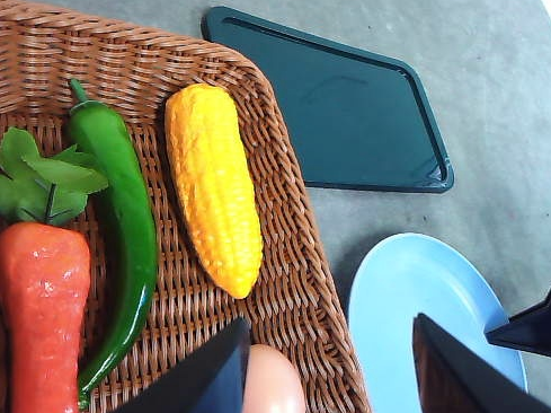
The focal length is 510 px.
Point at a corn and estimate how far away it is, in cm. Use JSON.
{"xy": [213, 187], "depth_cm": 30.2}
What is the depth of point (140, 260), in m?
0.27
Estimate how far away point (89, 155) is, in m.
0.28
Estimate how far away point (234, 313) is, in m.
0.33
